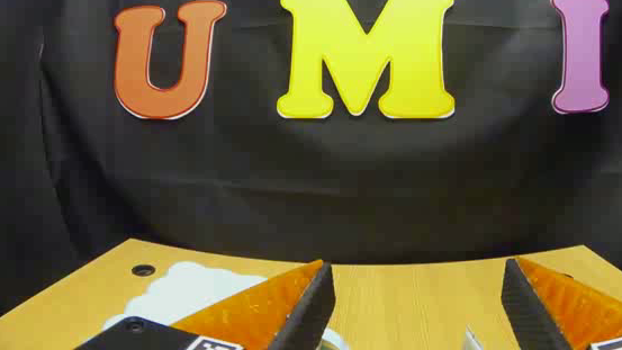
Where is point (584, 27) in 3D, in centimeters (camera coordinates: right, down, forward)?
(41.6, -25.4, 38.7)

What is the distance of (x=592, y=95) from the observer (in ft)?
1.38

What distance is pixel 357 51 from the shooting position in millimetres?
480

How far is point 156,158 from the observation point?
1.907 feet

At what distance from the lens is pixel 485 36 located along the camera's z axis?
1.395 feet

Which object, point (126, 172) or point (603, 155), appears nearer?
point (603, 155)

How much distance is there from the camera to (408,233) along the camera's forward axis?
565mm

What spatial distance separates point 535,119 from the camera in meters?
0.46

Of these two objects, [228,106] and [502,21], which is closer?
[502,21]

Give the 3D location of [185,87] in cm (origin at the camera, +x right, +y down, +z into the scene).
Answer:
(-21.0, -14.4, 53.6)

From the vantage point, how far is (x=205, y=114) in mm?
544

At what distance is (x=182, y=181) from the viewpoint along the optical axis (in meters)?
0.59

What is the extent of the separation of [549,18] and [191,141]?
60.4cm

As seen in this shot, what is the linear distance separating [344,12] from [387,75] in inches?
4.90

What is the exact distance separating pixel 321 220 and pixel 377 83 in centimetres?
25.9

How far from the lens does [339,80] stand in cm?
49.7

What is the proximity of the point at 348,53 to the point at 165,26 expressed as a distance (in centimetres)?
32.1

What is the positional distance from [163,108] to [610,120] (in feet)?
2.48

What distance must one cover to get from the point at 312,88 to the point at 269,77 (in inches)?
2.69

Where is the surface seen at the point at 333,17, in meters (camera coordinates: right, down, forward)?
(0.022, -0.255, 0.472)
